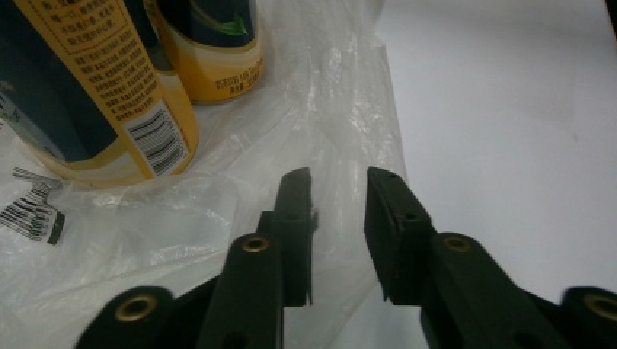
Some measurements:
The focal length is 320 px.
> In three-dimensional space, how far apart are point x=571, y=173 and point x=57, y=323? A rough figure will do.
Around 229mm.
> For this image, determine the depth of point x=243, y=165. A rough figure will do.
Around 133mm.
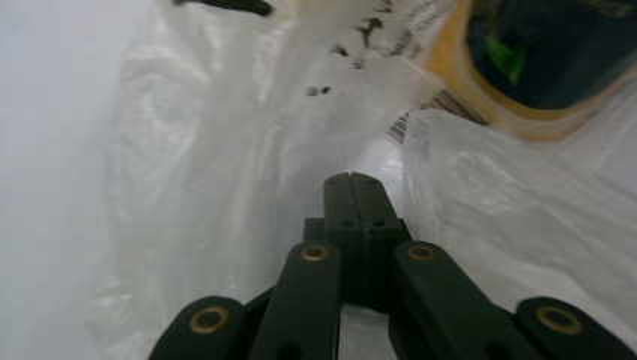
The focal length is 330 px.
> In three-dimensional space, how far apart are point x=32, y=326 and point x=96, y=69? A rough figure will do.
Around 100mm.
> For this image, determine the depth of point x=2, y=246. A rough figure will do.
Around 108mm.
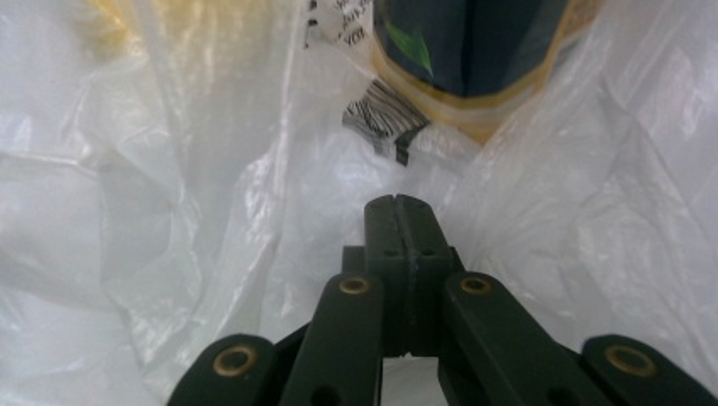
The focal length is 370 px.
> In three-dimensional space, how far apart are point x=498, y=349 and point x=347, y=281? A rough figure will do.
Around 30mm.
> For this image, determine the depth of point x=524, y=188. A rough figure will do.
Around 145mm.
